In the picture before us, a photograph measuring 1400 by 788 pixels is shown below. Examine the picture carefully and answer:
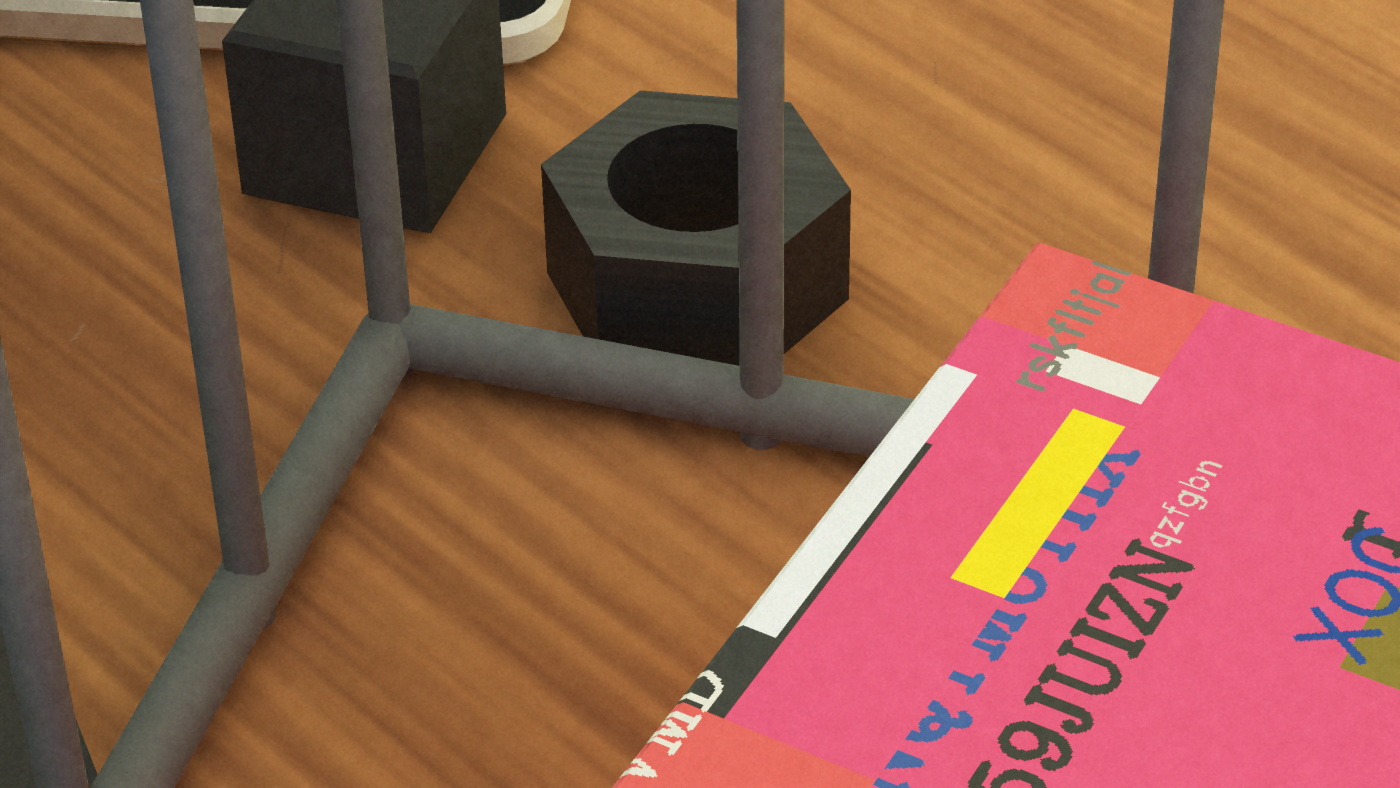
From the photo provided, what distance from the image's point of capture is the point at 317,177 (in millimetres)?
508

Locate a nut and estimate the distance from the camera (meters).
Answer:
(685, 190), 0.503 meters

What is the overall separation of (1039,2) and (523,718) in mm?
174

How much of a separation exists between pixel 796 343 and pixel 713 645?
61 millimetres

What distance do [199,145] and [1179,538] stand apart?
12.3 centimetres

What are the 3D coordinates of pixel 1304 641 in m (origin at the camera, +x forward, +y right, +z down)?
(0.342, 0.060, 0.025)

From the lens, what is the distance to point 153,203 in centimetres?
51.6

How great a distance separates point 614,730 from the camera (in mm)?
434

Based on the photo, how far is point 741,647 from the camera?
0.342 metres

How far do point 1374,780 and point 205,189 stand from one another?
15.4 centimetres

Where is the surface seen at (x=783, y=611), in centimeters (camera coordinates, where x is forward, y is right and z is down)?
(34.6, 0.8, 2.2)

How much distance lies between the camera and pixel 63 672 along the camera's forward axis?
38.4cm

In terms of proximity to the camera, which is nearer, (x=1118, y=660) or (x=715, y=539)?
(x=1118, y=660)

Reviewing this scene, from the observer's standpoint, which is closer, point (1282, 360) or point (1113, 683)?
point (1113, 683)

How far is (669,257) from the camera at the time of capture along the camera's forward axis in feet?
1.550

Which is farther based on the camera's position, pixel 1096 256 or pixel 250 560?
pixel 1096 256

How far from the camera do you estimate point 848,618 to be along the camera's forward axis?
0.345 meters

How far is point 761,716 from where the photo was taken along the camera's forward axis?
13.19 inches
